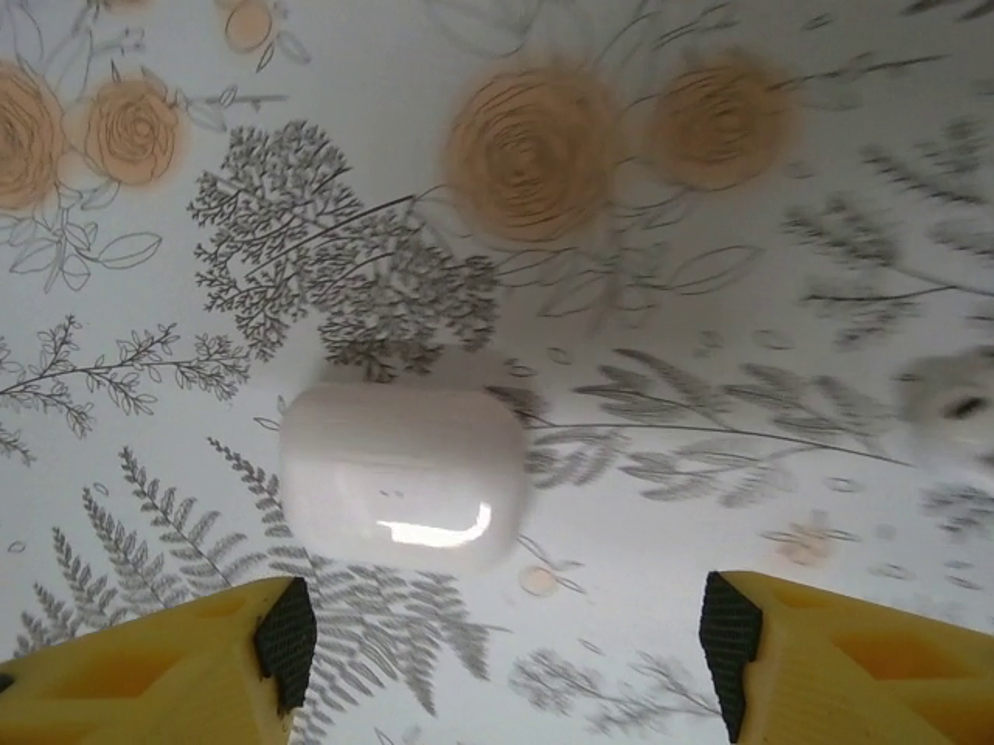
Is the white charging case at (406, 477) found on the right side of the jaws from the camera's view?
No.
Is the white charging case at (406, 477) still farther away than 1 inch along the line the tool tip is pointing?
Yes.
